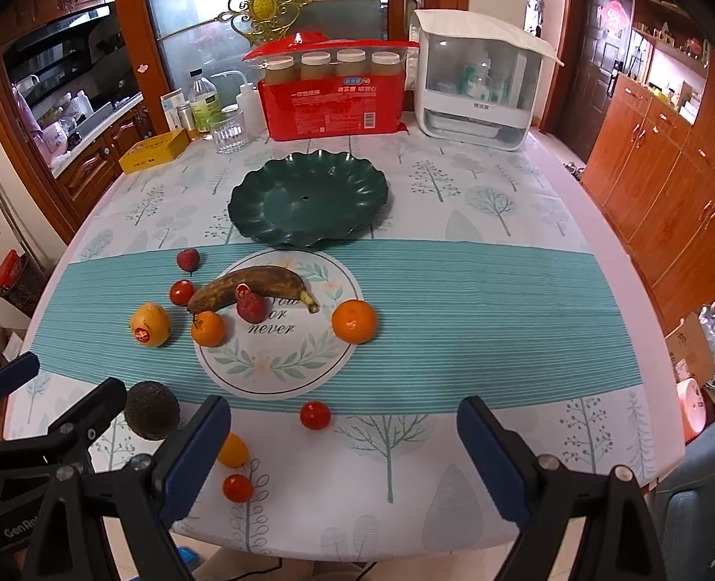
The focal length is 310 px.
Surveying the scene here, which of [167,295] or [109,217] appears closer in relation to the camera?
[167,295]

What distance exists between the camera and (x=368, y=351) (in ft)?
1.03

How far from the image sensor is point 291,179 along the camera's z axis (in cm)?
48.9

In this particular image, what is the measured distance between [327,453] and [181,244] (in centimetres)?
37.5

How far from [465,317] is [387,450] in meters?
0.17

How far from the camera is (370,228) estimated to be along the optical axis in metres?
0.42

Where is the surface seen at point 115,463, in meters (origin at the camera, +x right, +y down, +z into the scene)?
(-0.277, 0.193, 0.221)

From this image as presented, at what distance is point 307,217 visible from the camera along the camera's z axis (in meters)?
0.43

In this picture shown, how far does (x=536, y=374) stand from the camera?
291 millimetres

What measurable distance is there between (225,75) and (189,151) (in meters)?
0.21

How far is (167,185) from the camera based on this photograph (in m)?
0.53

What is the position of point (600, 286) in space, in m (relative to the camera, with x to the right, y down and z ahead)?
(0.383, -0.015, 0.364)

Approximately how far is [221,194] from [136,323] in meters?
0.30

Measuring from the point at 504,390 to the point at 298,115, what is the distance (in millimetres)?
601

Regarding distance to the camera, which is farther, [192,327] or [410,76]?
[410,76]

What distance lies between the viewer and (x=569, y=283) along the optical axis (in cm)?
36.7

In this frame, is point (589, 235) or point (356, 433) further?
point (589, 235)

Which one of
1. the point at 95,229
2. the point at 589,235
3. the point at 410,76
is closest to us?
the point at 589,235

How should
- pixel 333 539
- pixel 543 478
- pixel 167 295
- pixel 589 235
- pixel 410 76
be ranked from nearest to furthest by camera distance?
pixel 543 478 < pixel 333 539 < pixel 167 295 < pixel 589 235 < pixel 410 76

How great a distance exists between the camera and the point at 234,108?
615mm

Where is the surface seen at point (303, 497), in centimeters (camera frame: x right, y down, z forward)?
(-4.8, 18.6, 22.4)

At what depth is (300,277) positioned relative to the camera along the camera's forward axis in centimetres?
37.1

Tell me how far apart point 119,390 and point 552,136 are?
11.860 ft
